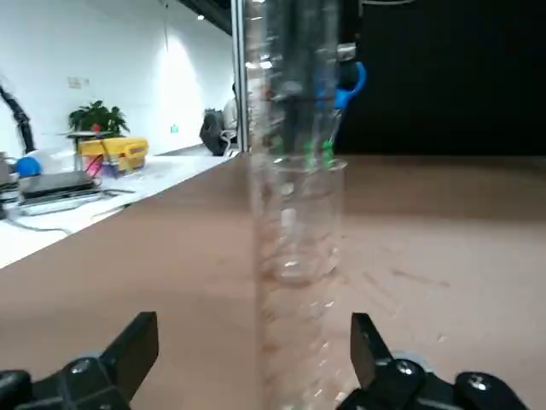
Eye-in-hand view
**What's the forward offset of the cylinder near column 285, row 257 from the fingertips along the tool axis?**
About 9.6 in.

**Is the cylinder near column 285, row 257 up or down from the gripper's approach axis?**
Go down.

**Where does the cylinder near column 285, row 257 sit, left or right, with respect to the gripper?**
The answer is right.

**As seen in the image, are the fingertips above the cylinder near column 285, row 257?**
No.

